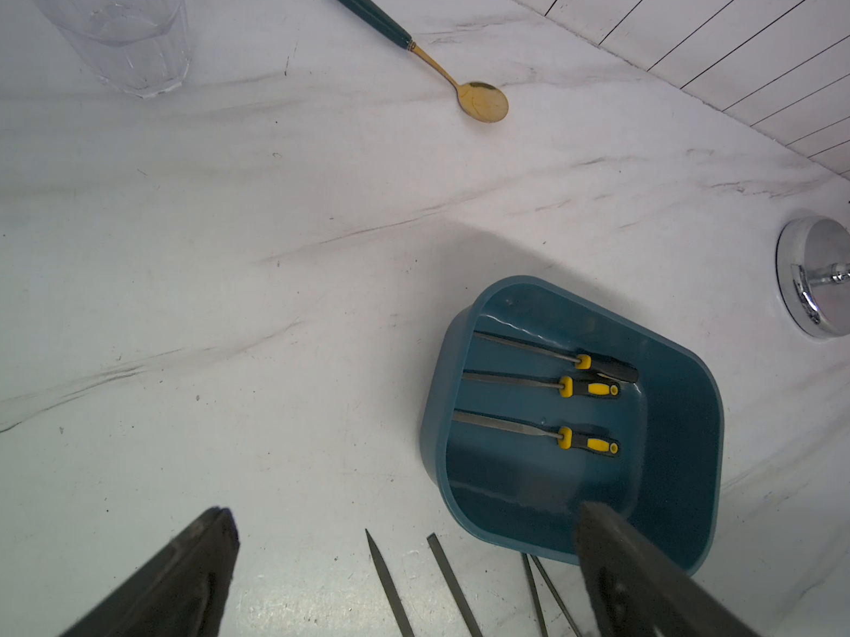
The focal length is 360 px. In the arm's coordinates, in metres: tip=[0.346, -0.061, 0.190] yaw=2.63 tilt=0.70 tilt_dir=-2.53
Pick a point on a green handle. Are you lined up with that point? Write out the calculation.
Green handle: at (361, 9)
Where the gripper would land, going straight down: (309, 428)
Offset right in the picture ≈ 0.030 m
Offset up in the picture ≈ 0.320 m
Picture right, in the arm's axes = (cos(yaw), sin(yaw)) = (cos(2.63), sin(2.63)) = (-0.872, 0.490)
Picture up, in the arm's axes = (-sin(yaw), cos(yaw)) = (-0.490, -0.872)
Move = offset right × picture right + offset up × picture up = 0.030 × (-0.872, 0.490) + 0.320 × (-0.490, -0.872) = (-0.183, -0.264) m
Goal = tip + move = (0.346, -0.061) + (-0.183, -0.264) = (0.163, -0.325) m
Distance to move = √((-0.183)² + (-0.264)²) = 0.321 m
Lined up (within 0.02 m)? 0.321 ≥ 0.02, so no
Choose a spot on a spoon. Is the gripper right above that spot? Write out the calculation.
Spoon: at (483, 101)
Where the gripper would land, going straight down: (309, 428)
Offset right in the picture ≈ 0.142 m
Offset up in the picture ≈ 0.262 m
Picture right, in the arm's axes = (cos(yaw), sin(yaw)) = (cos(2.63), sin(2.63)) = (-0.872, 0.490)
Picture up, in the arm's axes = (-sin(yaw), cos(yaw)) = (-0.490, -0.872)
Move = offset right × picture right + offset up × picture up = 0.142 × (-0.872, 0.490) + 0.262 × (-0.490, -0.872) = (-0.252, -0.159) m
Goal = tip + move = (0.346, -0.061) + (-0.252, -0.159) = (0.094, -0.220) m
Distance to move = √((-0.252)² + (-0.159)²) = 0.298 m
Lined up (within 0.02 m)? 0.298 ≥ 0.02, so no
